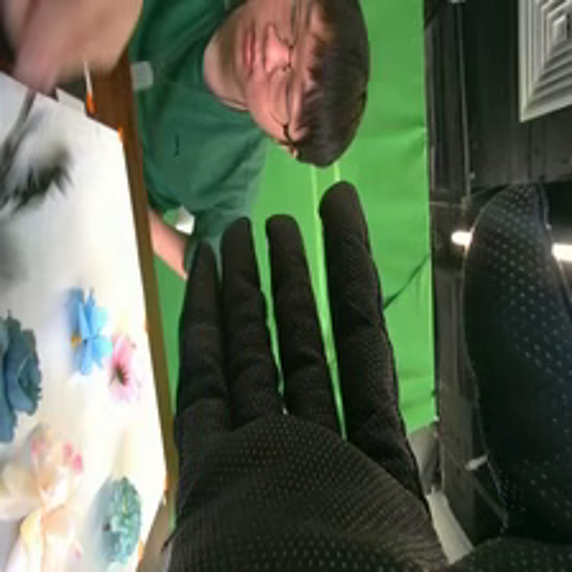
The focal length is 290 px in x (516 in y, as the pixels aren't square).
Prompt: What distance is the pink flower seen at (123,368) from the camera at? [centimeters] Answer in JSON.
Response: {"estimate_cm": 32.4}

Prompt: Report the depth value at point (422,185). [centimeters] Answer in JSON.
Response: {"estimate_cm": 148.2}

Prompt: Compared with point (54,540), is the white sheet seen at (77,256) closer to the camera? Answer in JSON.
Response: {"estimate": false}

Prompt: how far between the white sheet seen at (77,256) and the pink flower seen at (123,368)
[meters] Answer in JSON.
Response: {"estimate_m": 0.084}

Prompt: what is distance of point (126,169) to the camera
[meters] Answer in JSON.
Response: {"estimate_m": 0.397}

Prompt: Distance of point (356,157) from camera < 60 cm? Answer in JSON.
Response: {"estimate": false}

